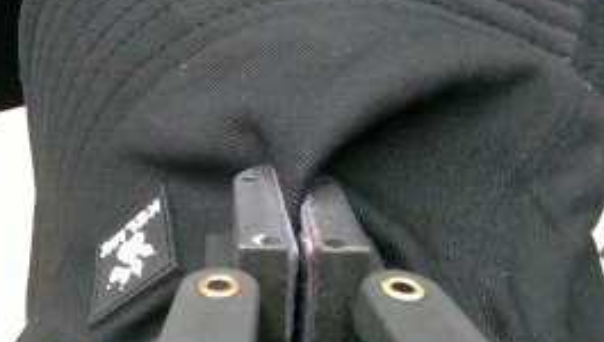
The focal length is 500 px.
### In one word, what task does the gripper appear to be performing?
Grasping

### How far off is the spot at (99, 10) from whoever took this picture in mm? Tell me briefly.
Roughly 136 millimetres from the viewpoint.

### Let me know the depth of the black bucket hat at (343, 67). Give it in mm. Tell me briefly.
102 millimetres from the camera.

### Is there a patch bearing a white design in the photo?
Yes, there is a patch with a white design.

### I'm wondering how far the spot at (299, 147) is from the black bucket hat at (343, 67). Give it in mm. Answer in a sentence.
My estimate is 19 millimetres.

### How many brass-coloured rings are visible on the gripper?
Two rings

